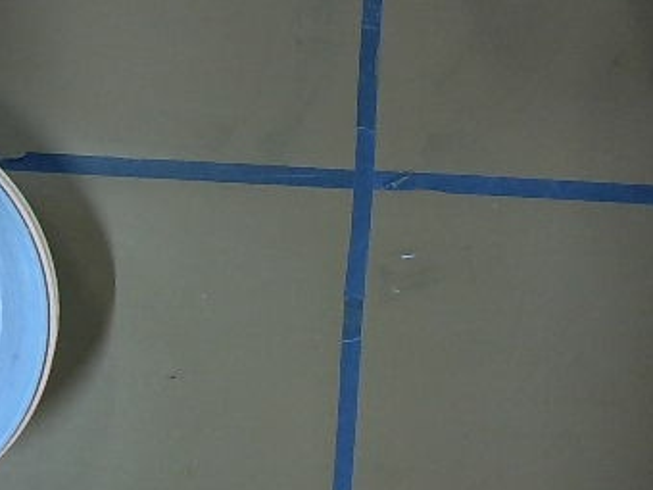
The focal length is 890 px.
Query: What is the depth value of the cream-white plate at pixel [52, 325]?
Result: about 43.3 centimeters
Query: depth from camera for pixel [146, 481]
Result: about 48.0 centimeters
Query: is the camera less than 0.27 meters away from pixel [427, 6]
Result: no
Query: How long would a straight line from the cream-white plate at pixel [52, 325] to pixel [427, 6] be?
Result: about 24.8 centimeters
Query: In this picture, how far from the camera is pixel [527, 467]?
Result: about 48.9 centimeters
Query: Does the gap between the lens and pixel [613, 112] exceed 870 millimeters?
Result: no
